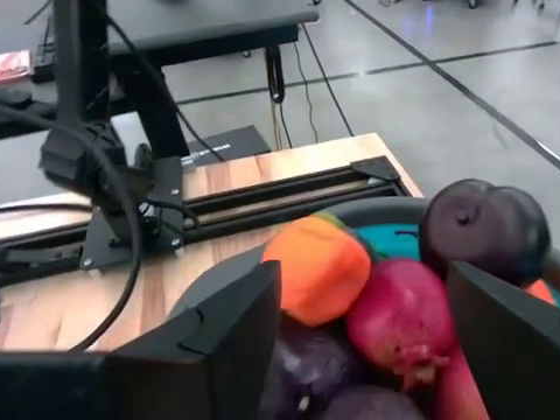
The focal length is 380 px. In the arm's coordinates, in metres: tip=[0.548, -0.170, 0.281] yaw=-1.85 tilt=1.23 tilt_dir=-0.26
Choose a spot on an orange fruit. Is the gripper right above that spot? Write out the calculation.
Orange fruit: pixel (317, 280)
Going straight down, the gripper lands at: (364, 351)
Error right in the image ≈ -0.015 m
Error up in the image ≈ 0.013 m
Image right, in the arm's axes = (cos(yaw), sin(yaw)) = (cos(-1.85), sin(-1.85)) = (-0.276, -0.961)
Image up, in the arm's axes = (-sin(yaw), cos(yaw)) = (0.961, -0.276)
Move = error right × image right + error up × image up = -0.015 × (-0.276, -0.961) + 0.013 × (0.961, -0.276) = (0.017, 0.011) m
Target = tip + move = (0.548, -0.170) + (0.017, 0.011) = (0.565, -0.159) m
Length of the move = √(0.017² + 0.011²) = 0.02025 m
Lined up (within 0.02 m)? 0.02025 ≥ 0.02, so no
